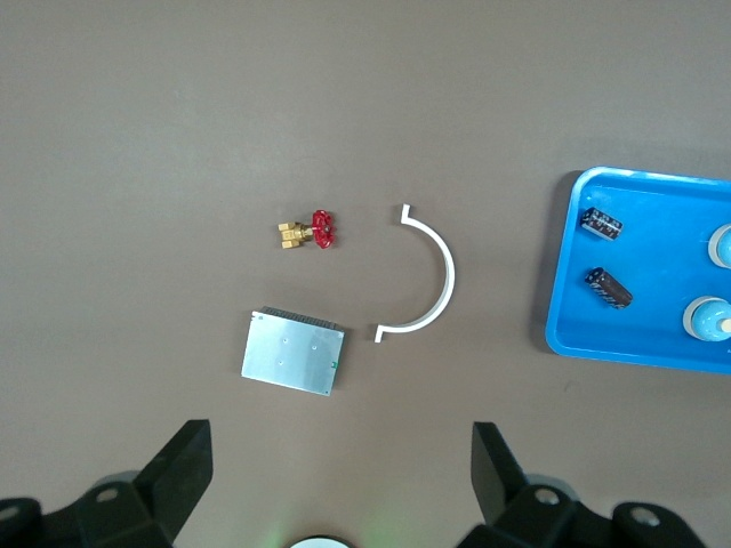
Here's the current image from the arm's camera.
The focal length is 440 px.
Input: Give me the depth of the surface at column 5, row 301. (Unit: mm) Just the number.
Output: 650
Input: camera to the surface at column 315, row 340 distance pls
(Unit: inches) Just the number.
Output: 24.3
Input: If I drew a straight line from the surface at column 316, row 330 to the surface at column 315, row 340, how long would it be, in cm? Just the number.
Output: 1.5
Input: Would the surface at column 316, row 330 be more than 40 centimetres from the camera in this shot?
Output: yes
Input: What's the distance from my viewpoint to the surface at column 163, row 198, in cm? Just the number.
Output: 62.2
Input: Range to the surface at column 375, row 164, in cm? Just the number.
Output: 61.1
